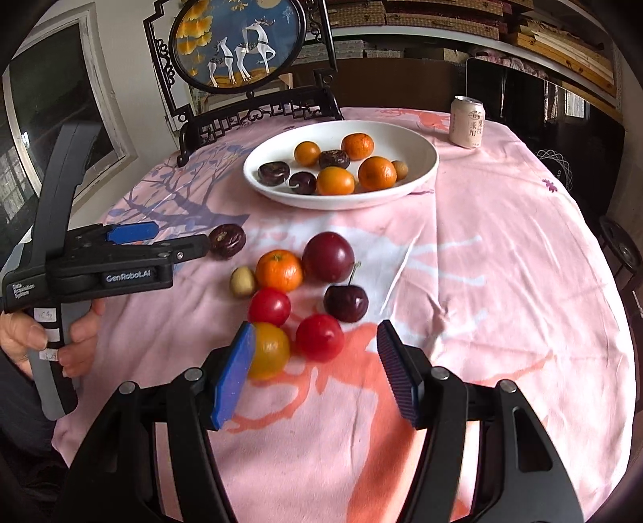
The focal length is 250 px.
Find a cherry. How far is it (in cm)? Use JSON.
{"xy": [346, 303], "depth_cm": 15.9}
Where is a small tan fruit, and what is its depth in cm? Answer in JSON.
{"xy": [242, 282], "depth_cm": 18.7}
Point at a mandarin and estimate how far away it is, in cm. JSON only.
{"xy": [279, 270], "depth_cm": 18.0}
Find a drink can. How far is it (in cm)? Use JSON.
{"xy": [466, 121], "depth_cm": 31.2}
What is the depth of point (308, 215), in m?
0.259
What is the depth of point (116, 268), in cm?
10.2
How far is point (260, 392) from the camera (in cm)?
14.3
